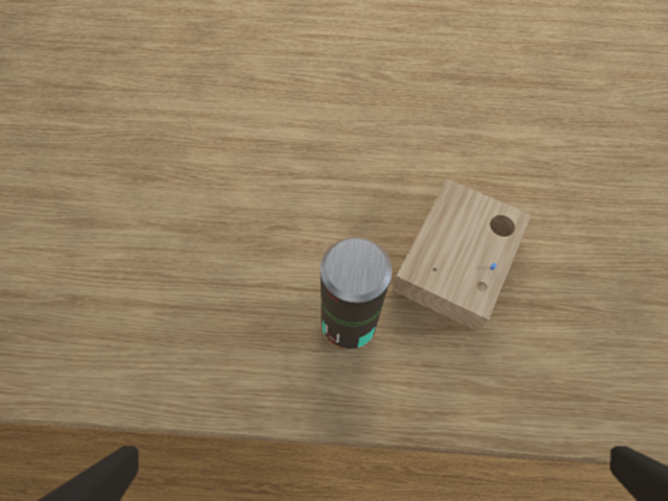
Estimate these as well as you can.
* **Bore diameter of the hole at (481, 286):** 1.0 cm
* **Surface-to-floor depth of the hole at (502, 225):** 2.4 cm
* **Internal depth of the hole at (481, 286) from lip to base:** 0.3 cm
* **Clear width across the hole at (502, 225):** 2.5 cm
